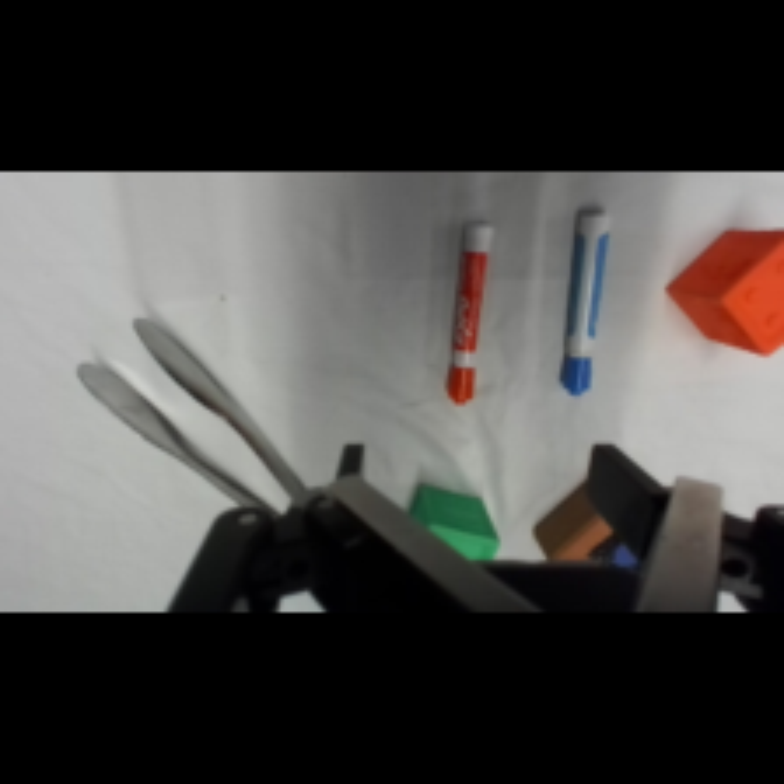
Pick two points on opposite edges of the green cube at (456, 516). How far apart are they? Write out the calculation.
Physical size ≈ 7.7 cm
Edges: (417, 486), (497, 548)
Apparent size = √((497 − 417)² + (548 − 486)²) = 101 px
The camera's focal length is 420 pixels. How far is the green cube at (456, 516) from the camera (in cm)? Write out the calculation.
Distance from the camera = focal length × physical size ÷ apparent size = 420 × 7.7 ÷ 101 = 32.0 cm
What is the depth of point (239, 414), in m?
0.317
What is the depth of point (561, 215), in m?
0.284
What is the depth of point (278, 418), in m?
0.323
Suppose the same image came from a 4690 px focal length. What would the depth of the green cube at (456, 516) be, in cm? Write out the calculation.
Distance from the camera = focal length × physical size ÷ apparent size = 4690 × 7.7 ÷ 101 = 357.6 cm
